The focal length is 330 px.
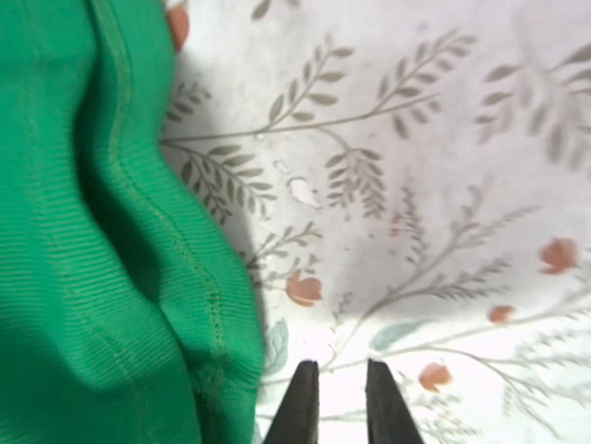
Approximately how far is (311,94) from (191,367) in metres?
0.095

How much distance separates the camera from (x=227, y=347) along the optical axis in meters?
0.121

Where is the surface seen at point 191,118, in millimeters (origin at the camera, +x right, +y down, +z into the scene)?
(-29, -28, 98)

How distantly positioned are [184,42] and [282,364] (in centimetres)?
10.2

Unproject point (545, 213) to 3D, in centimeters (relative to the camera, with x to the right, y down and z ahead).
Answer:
(7.5, -0.2, 9.0)

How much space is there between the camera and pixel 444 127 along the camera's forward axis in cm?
8.6

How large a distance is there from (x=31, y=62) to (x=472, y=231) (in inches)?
5.08

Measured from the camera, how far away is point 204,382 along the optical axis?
126 mm

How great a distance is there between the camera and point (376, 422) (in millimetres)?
75

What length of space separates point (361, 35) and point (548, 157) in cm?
6.1

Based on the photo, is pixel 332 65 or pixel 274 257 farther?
pixel 274 257

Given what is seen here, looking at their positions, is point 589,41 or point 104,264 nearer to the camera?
point 589,41

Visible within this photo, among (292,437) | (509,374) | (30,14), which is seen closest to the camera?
(292,437)

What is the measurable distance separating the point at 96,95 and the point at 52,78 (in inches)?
0.43

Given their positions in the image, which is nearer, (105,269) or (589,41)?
(589,41)

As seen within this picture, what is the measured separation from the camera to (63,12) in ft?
0.296

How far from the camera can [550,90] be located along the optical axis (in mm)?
78

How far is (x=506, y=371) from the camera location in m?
0.112

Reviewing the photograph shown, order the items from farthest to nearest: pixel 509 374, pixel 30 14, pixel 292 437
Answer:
pixel 509 374
pixel 30 14
pixel 292 437

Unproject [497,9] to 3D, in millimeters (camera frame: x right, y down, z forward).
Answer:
(51, -50, 73)

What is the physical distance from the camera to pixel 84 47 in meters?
0.092

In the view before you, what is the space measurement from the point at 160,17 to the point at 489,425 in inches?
6.51

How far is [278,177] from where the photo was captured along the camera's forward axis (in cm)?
10.0
